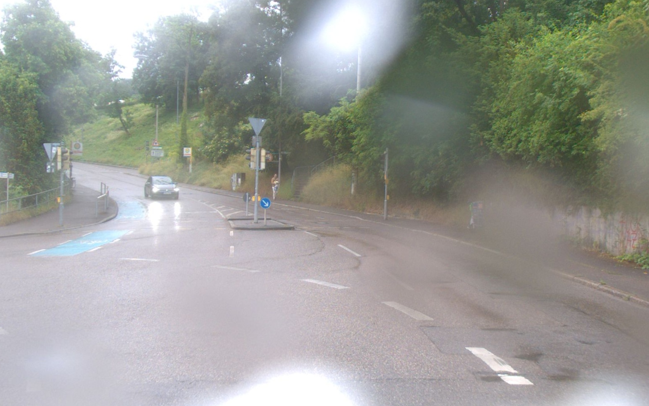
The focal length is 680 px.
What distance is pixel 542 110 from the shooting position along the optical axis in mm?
18496

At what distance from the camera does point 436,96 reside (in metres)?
24.5

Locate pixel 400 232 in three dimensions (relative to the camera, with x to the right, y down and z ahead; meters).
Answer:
(2.97, 1.09, 26.42)

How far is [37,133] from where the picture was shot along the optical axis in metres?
33.1

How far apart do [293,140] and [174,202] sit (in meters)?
15.5

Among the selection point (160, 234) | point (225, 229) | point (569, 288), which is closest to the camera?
point (569, 288)

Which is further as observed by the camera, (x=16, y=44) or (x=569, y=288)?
(x=16, y=44)

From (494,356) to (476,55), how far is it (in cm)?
1994

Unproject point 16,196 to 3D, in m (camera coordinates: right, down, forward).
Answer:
(-14.06, -0.31, 31.96)

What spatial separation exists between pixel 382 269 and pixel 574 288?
4.08m

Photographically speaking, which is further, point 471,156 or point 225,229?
point 225,229

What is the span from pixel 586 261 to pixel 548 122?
4028 millimetres

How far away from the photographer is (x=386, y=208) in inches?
1455

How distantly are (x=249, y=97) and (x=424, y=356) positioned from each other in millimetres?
46009

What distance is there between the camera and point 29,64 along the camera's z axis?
3532 cm

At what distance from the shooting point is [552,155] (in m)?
18.2

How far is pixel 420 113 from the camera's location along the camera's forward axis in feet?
84.7

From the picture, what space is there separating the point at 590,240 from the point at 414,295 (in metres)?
9.42

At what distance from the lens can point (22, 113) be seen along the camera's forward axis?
3504 centimetres

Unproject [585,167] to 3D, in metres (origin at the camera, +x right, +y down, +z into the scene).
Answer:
(7.20, -0.93, 18.38)

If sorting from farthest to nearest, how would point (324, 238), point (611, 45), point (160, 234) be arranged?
point (160, 234) → point (324, 238) → point (611, 45)

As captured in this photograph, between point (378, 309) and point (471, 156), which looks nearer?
point (378, 309)

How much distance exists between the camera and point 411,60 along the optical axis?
31143mm
